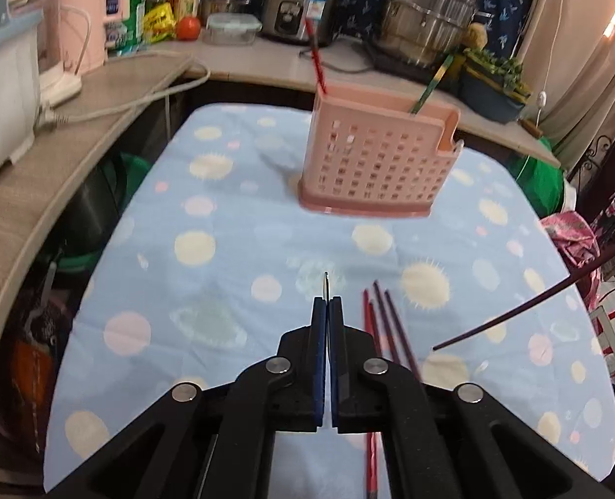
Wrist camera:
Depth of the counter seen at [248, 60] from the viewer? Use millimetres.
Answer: The depth is 605 mm.
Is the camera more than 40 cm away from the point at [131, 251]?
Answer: no
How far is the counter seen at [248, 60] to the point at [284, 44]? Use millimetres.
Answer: About 211 mm apart.
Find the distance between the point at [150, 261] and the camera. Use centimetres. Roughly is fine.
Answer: It's about 29 cm away.
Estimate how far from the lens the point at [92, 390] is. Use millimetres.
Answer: 193 mm from the camera.
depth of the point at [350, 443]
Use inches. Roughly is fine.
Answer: Depth: 8 in.
